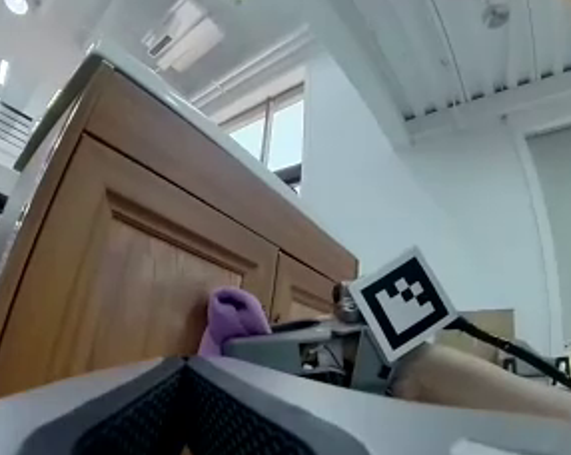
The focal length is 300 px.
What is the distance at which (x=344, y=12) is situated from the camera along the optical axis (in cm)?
212.1

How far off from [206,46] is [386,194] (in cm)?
455.4

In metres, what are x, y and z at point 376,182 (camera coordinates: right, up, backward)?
(1.049, 0.501, -3.556)

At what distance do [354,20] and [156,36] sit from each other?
4.413 meters

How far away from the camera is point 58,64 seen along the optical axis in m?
5.294

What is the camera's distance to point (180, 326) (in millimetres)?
270

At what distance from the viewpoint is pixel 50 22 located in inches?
193.26

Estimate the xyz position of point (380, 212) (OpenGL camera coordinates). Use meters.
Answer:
(1.035, 0.156, -3.401)

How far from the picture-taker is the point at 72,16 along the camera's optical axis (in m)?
4.841

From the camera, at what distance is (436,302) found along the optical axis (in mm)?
233

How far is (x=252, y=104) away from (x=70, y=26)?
492.7 cm

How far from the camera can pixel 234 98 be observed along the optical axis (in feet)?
19.613

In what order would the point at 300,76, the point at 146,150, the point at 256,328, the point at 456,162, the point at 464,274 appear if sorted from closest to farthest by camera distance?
the point at 146,150 < the point at 256,328 < the point at 464,274 < the point at 456,162 < the point at 300,76

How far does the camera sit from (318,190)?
4013 mm

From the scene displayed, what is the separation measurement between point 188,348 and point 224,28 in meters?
6.316

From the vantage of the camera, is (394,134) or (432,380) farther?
(394,134)

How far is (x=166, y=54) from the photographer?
536.9 centimetres

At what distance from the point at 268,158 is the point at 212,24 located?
9.118 feet

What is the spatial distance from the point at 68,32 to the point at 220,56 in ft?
13.433

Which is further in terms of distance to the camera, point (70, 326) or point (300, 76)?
point (300, 76)

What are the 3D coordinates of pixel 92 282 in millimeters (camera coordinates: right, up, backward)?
(-146, -46, -200)

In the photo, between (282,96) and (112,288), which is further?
(282,96)

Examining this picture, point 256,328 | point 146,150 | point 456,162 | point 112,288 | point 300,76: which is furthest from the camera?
point 300,76
